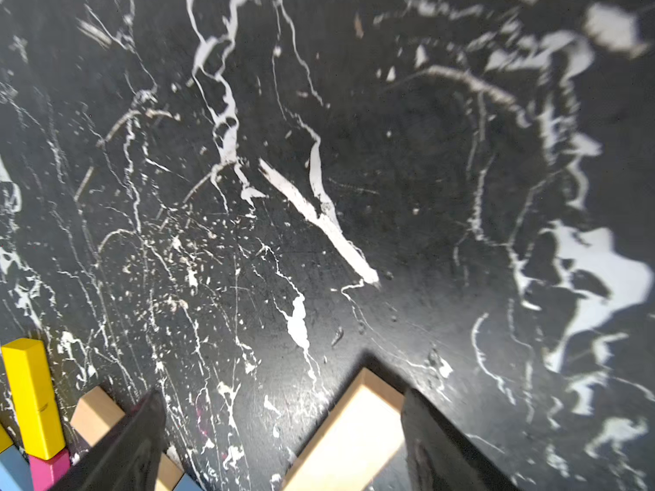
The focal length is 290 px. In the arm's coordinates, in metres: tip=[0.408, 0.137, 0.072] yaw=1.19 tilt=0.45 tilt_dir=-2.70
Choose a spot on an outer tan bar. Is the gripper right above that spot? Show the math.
Outer tan bar: at (353, 429)
Going straight down, the gripper lands at: (326, 324)
Offset right in the picture ≈ 0.017 m
Offset up in the picture ≈ -0.044 m
Picture right, in the arm's axes = (cos(yaw), sin(yaw)) = (cos(1.19), sin(1.19)) = (0.372, 0.928)
Picture up, in the arm's axes = (-sin(yaw), cos(yaw)) = (-0.928, 0.372)
Move = offset right × picture right + offset up × picture up = 0.017 × (0.372, 0.928) + (-0.044) × (-0.928, 0.372) = (0.047, -0.001) m
Target = tip + move = (0.408, 0.137) + (0.047, -0.001) = (0.455, 0.136) m
Distance to move = √(0.047² + (-0.001)²) = 0.047 m
Lined up (within 0.02 m)? 0.047 ≥ 0.02, so no
